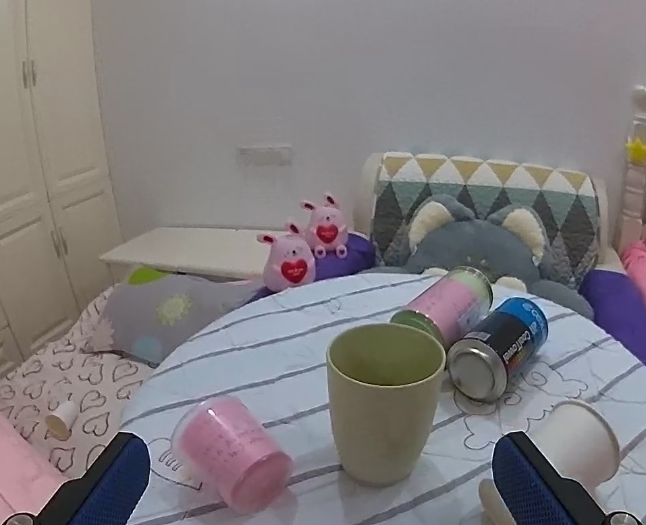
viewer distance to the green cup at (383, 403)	0.234 metres.
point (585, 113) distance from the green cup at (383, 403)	1.224 metres.
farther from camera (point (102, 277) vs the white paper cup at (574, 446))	Point (102, 277).
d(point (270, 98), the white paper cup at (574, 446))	1.471 metres.
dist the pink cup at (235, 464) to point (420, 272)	0.859 metres.
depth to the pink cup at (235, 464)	0.238 metres.
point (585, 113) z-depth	1.022 metres.
